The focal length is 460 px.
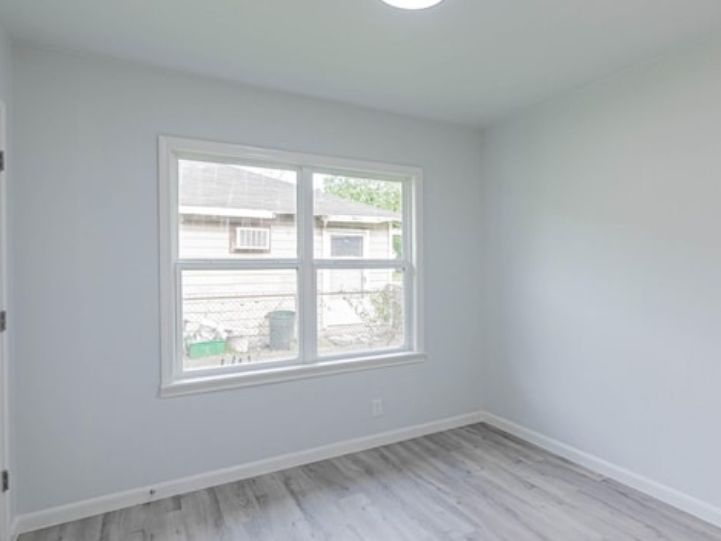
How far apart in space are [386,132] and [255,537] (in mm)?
2806

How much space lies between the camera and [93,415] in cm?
276

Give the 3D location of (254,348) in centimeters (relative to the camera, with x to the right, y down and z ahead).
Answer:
(-71, 54, 325)

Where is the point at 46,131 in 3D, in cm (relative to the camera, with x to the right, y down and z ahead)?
(-167, -75, 268)

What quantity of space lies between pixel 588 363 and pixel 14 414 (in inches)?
132

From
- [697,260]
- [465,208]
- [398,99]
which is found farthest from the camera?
[465,208]

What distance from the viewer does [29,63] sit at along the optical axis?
2654 mm

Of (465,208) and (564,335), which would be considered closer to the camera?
(564,335)

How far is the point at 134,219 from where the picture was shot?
9.37 ft

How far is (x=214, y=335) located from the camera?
3.14 metres

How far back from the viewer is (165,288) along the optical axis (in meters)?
2.91

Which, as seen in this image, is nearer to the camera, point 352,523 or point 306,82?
point 352,523

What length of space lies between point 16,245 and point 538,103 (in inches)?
134

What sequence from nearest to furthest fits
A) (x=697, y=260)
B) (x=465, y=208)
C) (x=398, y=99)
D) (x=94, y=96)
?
(x=697, y=260) < (x=94, y=96) < (x=398, y=99) < (x=465, y=208)

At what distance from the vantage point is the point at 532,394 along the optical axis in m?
3.42

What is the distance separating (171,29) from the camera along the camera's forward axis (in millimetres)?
2449

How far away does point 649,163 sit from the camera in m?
2.56

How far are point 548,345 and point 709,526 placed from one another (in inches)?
55.3

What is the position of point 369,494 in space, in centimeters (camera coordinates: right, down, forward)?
(7, 137, 280)

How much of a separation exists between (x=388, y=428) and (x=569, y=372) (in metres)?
1.44

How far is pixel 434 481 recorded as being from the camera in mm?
2903

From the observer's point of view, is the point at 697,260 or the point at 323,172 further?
the point at 323,172

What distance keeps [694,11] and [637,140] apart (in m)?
0.76
